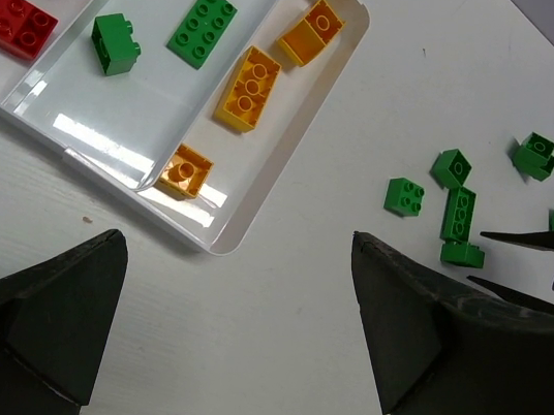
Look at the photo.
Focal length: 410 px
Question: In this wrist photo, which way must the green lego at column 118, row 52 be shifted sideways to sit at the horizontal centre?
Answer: Right.

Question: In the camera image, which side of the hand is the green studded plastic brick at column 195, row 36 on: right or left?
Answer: Left.

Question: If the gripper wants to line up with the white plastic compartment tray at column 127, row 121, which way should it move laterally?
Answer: Left.

